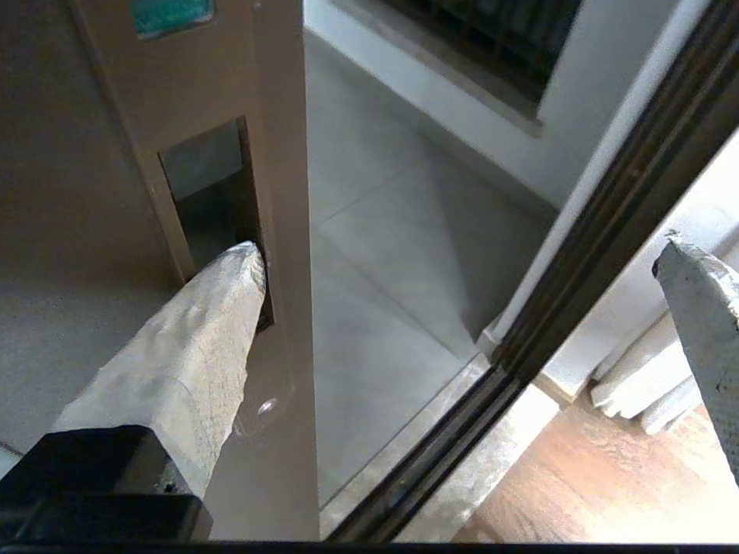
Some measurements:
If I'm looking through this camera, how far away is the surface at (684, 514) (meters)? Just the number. 1.061
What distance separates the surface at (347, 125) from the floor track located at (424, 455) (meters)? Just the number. 1.047
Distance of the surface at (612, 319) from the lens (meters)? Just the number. 0.922
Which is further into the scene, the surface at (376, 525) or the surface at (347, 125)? surface at (347, 125)
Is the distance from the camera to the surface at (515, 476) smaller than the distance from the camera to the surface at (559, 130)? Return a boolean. True
